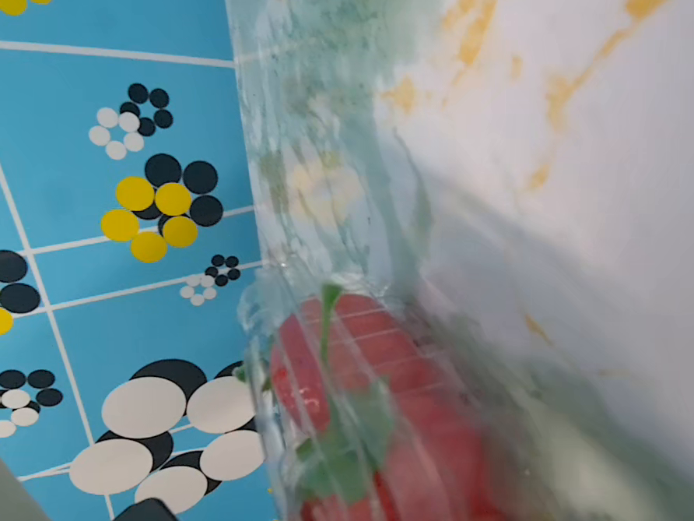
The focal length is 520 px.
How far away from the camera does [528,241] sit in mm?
85

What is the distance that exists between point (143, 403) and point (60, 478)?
4.59 inches

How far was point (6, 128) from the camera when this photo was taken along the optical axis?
1.292 ft

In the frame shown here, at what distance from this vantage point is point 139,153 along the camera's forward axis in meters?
0.43

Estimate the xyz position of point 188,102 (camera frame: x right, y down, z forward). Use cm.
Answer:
(-12.1, -11.4, 42.6)

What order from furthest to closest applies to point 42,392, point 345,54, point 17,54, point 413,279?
point 42,392, point 17,54, point 345,54, point 413,279

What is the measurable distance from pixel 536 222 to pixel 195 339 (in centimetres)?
48.7

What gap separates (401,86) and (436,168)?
0.02 metres

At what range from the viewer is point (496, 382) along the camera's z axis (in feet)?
0.34

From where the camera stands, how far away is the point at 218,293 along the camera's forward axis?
1.687ft

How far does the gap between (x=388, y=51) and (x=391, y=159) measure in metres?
0.02

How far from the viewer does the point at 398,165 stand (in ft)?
0.43

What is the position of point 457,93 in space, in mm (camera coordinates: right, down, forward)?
(21, -29, 99)

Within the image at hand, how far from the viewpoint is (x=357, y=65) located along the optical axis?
5.71 inches

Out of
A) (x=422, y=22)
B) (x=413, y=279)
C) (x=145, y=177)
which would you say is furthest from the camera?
(x=145, y=177)

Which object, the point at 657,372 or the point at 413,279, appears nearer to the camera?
the point at 657,372

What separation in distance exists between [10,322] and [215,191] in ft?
0.66

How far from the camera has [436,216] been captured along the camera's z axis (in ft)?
0.38

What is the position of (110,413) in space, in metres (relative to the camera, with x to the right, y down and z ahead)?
(-0.236, 0.145, 0.534)

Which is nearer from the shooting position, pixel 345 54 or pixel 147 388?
pixel 345 54

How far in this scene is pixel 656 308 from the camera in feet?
0.21

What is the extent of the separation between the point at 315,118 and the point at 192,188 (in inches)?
11.37

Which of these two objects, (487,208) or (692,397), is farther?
(487,208)
